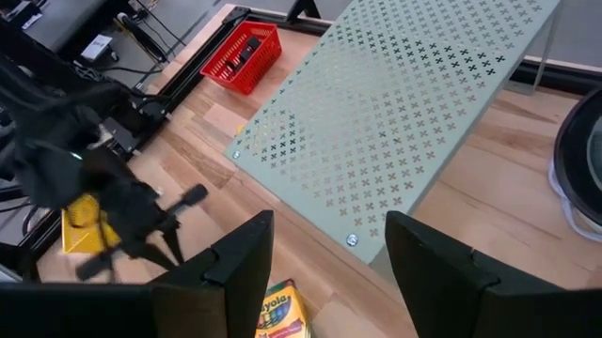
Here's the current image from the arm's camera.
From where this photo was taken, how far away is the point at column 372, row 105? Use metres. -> Around 0.304 m
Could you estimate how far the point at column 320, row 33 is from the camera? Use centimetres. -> Around 61.2 cm
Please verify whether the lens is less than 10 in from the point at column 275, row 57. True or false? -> False
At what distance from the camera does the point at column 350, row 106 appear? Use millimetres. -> Around 315 mm
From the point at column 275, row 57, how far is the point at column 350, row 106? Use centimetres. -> Around 37.0 cm
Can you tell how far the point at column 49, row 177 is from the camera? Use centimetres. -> Around 31.8 cm
